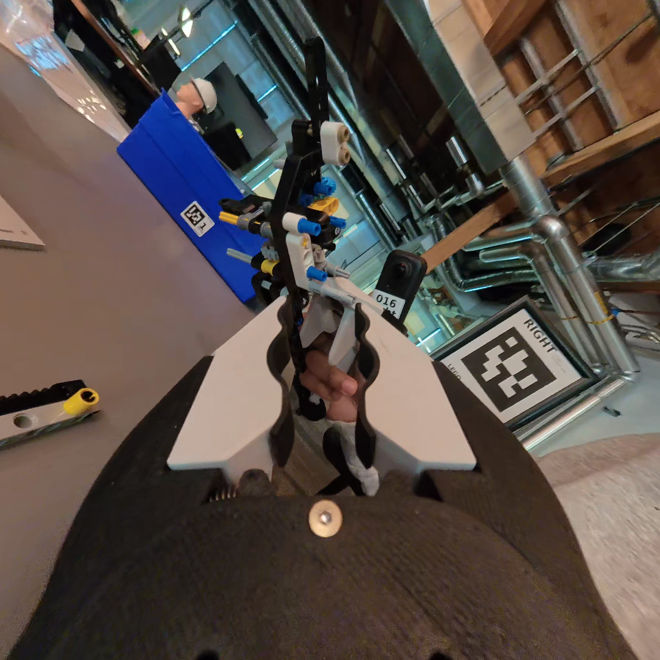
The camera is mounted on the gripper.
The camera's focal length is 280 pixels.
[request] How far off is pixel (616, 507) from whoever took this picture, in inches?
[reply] 8.4 in
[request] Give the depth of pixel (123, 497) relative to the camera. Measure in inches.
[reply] 2.2 in
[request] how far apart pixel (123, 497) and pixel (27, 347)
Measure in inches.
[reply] 4.3 in
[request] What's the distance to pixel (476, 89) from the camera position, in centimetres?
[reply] 213.5 cm
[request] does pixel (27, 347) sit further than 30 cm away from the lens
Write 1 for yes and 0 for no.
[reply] 0
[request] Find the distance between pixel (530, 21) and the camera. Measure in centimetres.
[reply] 226.5 cm
